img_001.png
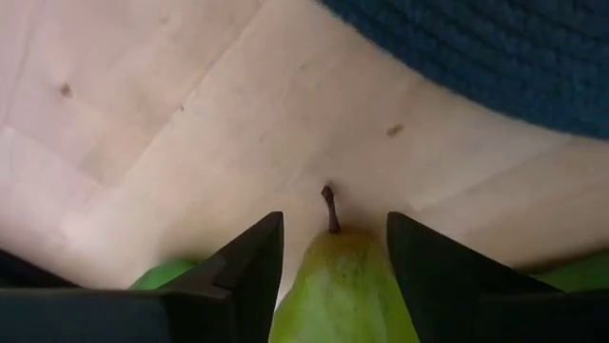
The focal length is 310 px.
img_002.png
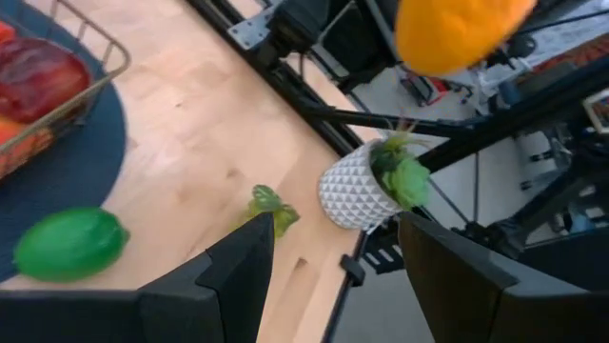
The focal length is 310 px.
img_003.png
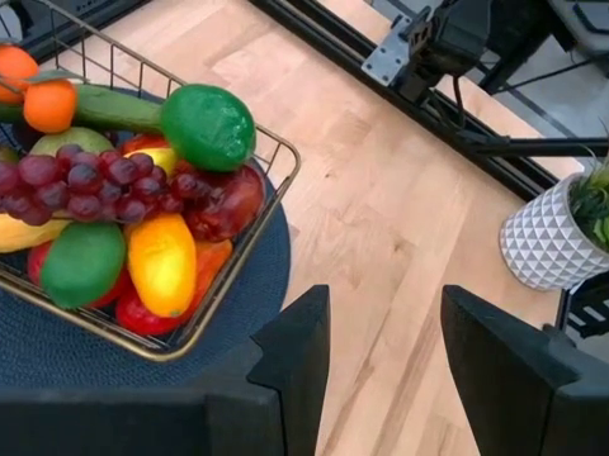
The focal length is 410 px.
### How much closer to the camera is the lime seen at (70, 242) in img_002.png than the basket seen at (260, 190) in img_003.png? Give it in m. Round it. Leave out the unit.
0.11

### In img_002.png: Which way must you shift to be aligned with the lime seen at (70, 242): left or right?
left

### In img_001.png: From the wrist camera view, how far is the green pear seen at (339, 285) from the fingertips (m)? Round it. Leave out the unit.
0.02

